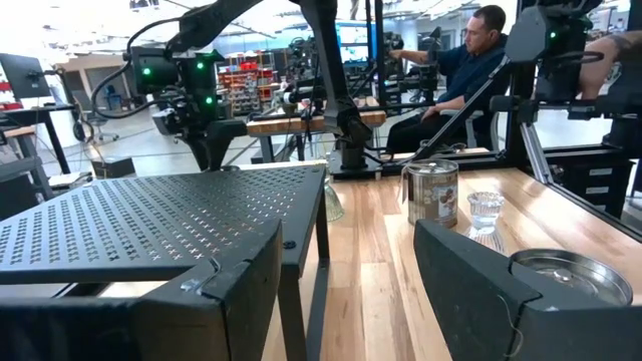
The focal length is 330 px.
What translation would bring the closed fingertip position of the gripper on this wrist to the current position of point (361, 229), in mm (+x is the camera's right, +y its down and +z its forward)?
(53, 55, 424)

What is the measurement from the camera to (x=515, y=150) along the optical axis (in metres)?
0.730

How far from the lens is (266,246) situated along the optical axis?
85 millimetres

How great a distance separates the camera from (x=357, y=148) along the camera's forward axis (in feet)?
2.510

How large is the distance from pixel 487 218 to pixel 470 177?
355mm

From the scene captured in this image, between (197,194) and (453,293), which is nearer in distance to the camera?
(453,293)

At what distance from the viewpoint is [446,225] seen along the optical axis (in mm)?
512

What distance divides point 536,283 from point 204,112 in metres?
0.581

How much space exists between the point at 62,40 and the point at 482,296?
4571mm

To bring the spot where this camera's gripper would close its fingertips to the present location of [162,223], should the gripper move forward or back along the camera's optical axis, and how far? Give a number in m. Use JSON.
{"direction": "forward", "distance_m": 0.170}

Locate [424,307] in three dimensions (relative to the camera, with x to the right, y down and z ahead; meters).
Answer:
(0.108, 0.131, 0.344)

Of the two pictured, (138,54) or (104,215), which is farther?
(138,54)

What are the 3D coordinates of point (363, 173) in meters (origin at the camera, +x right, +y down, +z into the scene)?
(0.096, -0.024, 0.775)

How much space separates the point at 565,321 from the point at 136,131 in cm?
510.3

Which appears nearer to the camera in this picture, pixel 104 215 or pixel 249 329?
pixel 249 329

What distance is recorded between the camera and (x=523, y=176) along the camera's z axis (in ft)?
2.232

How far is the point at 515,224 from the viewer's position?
49.5cm

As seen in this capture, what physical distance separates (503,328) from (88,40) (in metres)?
4.513

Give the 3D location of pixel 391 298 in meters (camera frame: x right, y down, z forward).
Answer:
(0.077, 0.128, 0.363)

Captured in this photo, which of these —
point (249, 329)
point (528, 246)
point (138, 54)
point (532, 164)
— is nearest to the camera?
point (249, 329)

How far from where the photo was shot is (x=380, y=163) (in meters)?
0.807

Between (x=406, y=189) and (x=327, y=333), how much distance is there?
0.303 metres

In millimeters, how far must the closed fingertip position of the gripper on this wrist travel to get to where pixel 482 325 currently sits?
48

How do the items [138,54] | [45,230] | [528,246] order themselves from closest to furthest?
[45,230], [528,246], [138,54]

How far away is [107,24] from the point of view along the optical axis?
344.1 centimetres

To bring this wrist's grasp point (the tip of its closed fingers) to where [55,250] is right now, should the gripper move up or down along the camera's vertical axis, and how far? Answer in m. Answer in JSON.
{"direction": "down", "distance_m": 0.032}

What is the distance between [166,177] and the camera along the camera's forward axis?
44.0 cm
